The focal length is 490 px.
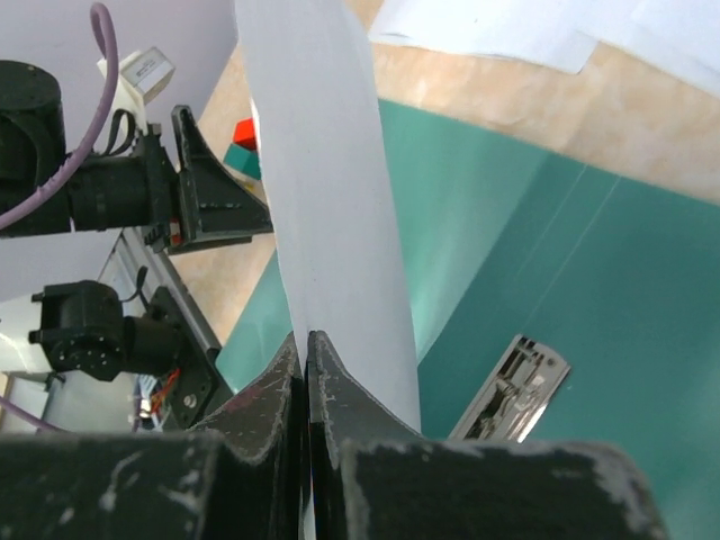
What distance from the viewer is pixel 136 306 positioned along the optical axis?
25.77 inches

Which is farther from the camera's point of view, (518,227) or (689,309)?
(518,227)

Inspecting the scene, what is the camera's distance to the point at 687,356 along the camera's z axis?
0.245 meters

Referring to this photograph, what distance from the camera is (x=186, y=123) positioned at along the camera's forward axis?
352 mm

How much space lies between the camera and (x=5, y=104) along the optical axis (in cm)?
27.9

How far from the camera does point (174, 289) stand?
23.35 inches

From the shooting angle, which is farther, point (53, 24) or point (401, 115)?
point (53, 24)

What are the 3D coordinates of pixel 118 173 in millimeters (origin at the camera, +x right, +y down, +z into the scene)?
(-182, -72, 351)

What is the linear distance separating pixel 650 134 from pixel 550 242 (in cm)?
7.8

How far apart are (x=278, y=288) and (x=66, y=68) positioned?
0.440 meters

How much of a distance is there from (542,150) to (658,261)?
0.101 metres

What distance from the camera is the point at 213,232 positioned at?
14.33 inches

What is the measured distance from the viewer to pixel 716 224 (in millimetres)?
252

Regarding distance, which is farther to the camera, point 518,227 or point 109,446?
point 518,227

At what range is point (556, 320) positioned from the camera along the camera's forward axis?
0.289 meters

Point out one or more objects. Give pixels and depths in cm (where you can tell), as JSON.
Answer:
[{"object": "folder", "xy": [631, 293], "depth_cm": 26.8}, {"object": "sheet", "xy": [333, 203]}]

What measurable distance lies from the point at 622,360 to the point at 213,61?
0.668 meters

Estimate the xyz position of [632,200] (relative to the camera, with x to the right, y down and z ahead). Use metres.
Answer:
(0.150, -0.038, 0.279)
